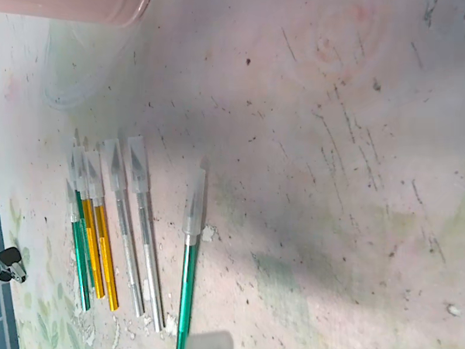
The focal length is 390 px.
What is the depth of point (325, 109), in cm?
18.4
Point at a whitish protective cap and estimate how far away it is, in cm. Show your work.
Location: (138, 157)
Endpoints: (135, 136), (142, 192)
Apparent size = sqrt((142 - 135)**2 + (192 - 136)**2) = 56 px
Actual size ~ 4.0 cm
Depth = focal length * actual size / apparent size = 390 * 4.0 / 56 = 27.9 cm
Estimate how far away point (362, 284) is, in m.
0.18
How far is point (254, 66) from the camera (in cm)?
21.1
